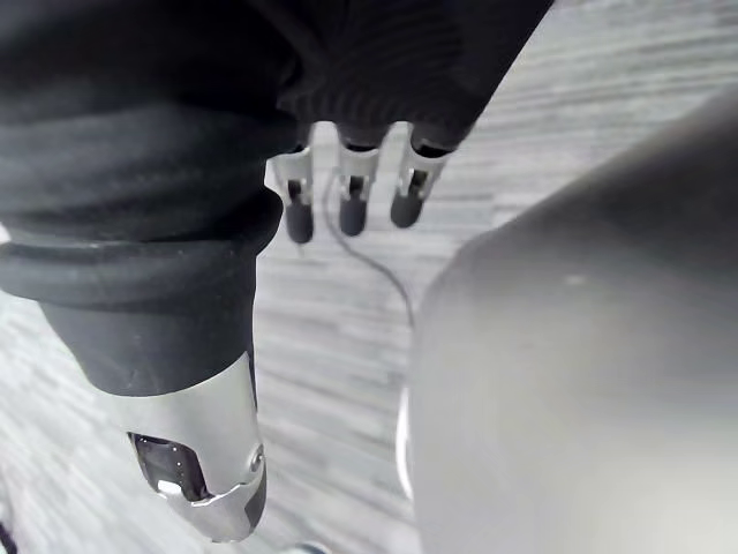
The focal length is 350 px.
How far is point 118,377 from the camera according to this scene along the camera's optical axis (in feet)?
0.203

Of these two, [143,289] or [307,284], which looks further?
[307,284]

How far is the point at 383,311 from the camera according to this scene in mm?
705

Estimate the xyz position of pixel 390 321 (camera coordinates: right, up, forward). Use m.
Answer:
(0.057, -0.068, 0.696)

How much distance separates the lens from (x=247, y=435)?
84mm

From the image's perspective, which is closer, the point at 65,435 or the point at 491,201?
the point at 491,201

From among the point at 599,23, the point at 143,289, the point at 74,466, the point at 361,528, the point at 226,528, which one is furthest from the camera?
the point at 74,466

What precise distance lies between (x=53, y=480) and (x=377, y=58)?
2040 mm

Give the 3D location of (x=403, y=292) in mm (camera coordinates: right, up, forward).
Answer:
(81, -10, 687)

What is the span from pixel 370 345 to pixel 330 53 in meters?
0.671

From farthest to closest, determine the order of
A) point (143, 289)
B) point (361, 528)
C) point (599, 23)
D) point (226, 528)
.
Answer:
point (361, 528)
point (599, 23)
point (226, 528)
point (143, 289)

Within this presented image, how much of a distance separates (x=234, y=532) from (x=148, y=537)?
4.355ft

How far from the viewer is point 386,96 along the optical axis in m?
0.078

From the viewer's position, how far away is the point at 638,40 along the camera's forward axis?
530 mm

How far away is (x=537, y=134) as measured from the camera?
589 millimetres

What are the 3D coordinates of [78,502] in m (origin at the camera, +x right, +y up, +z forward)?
(-1.068, -0.812, 1.275)

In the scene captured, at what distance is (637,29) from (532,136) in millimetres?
210

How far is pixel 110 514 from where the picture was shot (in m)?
1.156

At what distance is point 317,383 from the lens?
30.39 inches

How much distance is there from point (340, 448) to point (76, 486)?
49.38 inches

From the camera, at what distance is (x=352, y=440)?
71.9 cm

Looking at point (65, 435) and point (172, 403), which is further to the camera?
point (65, 435)

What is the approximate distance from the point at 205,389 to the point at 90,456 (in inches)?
64.58
